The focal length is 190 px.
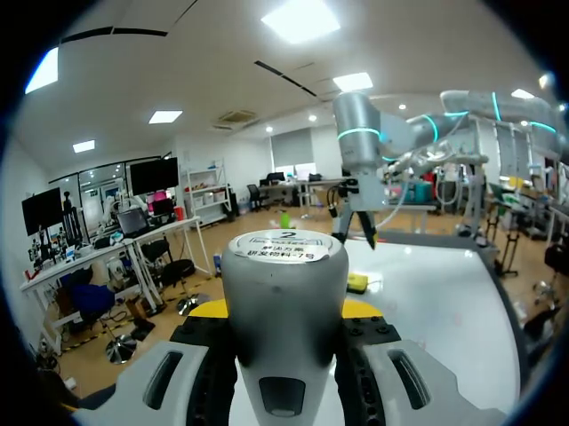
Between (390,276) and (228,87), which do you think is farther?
(228,87)

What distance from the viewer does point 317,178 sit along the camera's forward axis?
17.336 feet

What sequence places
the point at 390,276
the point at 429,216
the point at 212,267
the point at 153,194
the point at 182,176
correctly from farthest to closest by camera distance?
the point at 182,176, the point at 429,216, the point at 212,267, the point at 153,194, the point at 390,276

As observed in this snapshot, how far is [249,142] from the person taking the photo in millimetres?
5502

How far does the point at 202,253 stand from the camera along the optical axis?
9.445ft

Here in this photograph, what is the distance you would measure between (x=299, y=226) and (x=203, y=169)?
3.020 metres

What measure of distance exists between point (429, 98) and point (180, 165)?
19.548 ft

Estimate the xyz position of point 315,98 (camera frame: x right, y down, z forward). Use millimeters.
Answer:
(526, -2472, 3225)

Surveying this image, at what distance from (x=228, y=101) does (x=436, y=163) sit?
11.202ft

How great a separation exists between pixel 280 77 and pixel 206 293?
3.102 meters

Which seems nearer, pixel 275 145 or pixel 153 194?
pixel 153 194

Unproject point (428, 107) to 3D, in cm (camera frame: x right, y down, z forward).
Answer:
(325.2, -261.0, 288.2)

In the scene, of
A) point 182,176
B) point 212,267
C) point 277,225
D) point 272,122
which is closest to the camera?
point 212,267

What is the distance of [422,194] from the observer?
128.2 centimetres

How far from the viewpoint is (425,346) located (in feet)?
0.671

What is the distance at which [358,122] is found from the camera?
0.339 meters

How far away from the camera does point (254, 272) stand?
0.061m

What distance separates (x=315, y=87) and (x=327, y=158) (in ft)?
8.580

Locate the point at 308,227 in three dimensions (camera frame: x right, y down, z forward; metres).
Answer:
(0.378, 0.154, 3.601)

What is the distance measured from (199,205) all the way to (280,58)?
12.369 feet

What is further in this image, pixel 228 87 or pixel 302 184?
pixel 302 184

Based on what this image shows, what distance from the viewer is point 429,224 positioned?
2732mm

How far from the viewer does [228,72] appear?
189.8cm
